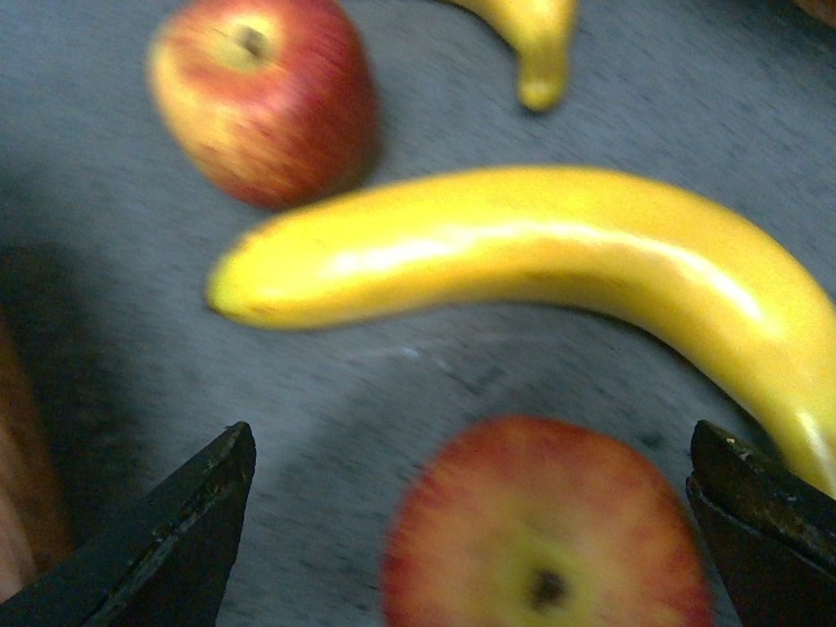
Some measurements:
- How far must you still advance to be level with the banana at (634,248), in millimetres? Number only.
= 55
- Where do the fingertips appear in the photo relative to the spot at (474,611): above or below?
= above
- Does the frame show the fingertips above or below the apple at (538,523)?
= above
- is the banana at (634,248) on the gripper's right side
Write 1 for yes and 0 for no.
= 1
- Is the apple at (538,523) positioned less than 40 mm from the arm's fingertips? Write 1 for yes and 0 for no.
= 1
